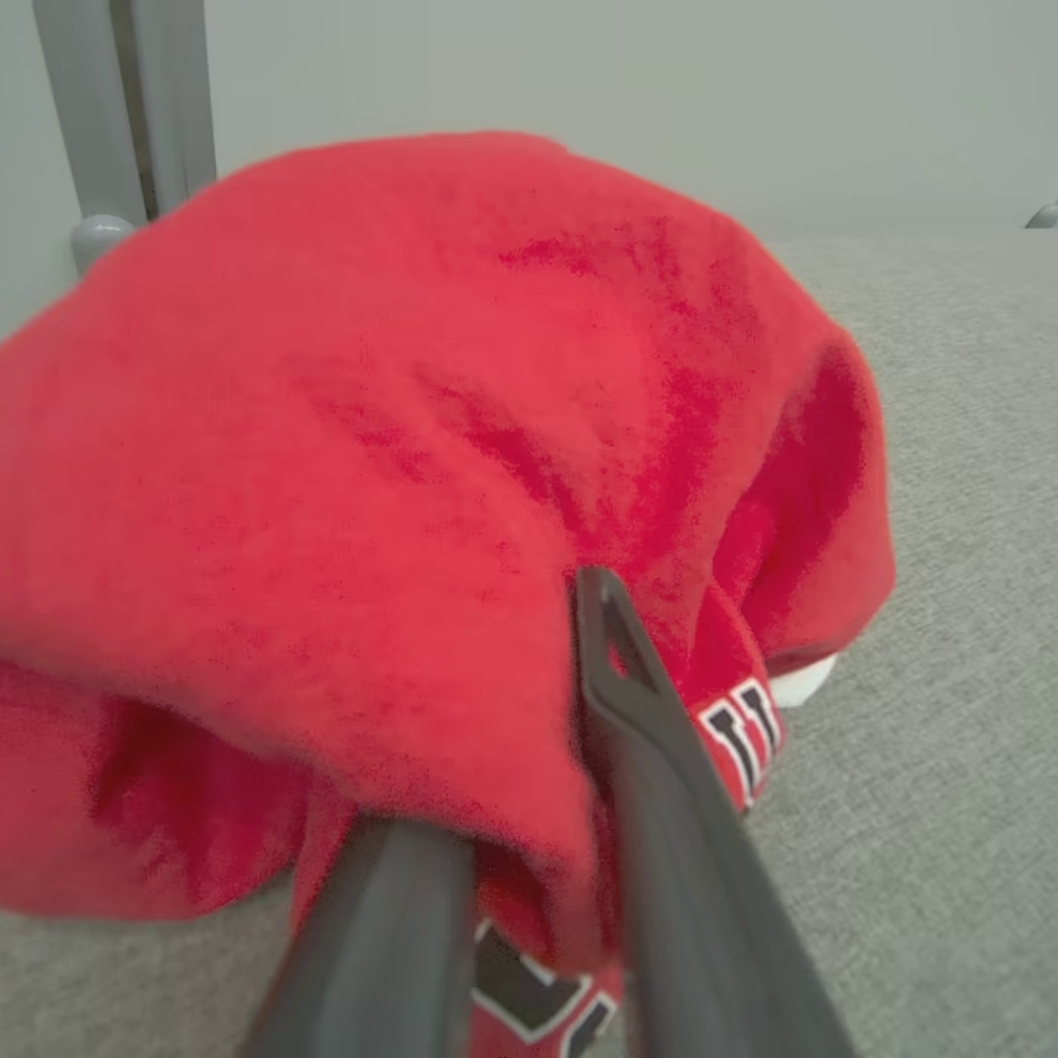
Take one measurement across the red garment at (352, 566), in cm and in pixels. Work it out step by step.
Physical span ≈ 14.0 cm
Opposite edges: (86, 912), (647, 184)
Span in the image = sqrt((647 - 86)^2 + (912 - 184)^2) = 919 px
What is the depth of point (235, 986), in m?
0.11
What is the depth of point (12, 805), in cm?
9.2
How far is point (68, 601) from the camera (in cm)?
7.4
